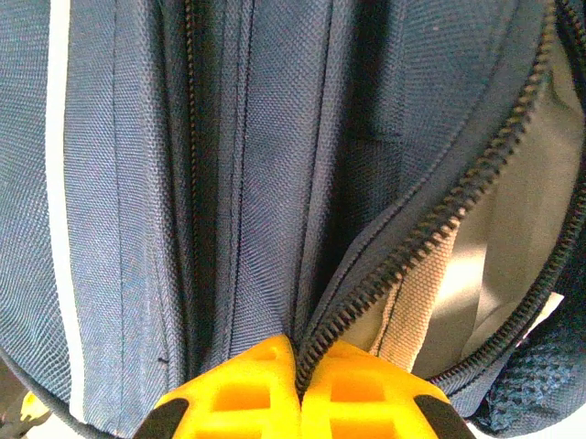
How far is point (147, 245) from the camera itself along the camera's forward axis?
0.294 feet

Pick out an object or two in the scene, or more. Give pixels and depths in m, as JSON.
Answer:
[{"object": "open zipper", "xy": [412, 248], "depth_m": 0.064}]

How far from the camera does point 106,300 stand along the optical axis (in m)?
0.107

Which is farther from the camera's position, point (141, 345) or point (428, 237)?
point (141, 345)

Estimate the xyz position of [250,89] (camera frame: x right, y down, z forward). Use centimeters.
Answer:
(-1.0, -2.9, 8.0)

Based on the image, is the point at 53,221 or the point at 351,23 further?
the point at 53,221

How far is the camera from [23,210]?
109 millimetres

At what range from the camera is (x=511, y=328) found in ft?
0.365

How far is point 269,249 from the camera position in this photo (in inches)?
3.41

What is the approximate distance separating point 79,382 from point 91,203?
66mm

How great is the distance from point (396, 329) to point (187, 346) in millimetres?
55

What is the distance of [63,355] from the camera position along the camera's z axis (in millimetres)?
120

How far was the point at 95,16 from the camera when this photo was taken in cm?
8.3

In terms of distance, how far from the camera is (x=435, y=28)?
68 millimetres

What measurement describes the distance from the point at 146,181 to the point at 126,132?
0.013 meters

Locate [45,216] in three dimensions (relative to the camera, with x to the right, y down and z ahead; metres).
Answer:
(-0.076, -0.001, 0.107)

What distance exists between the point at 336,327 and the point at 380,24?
0.062 m
